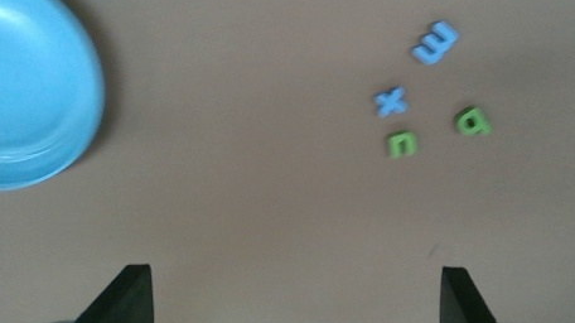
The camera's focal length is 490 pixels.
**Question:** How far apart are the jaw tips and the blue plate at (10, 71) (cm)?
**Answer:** I'd put it at 37.8 cm.

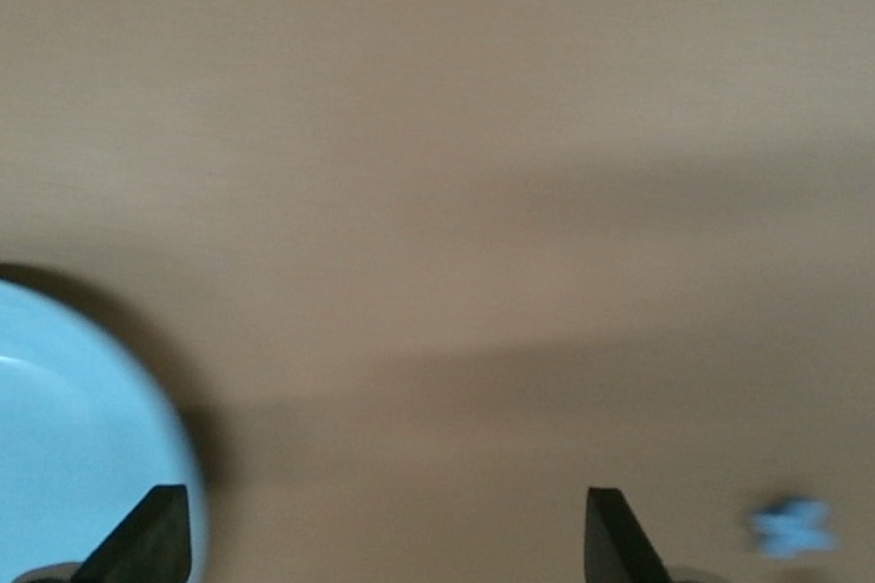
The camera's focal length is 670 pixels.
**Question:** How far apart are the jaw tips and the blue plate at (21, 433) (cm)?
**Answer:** I'd put it at 20.3 cm.

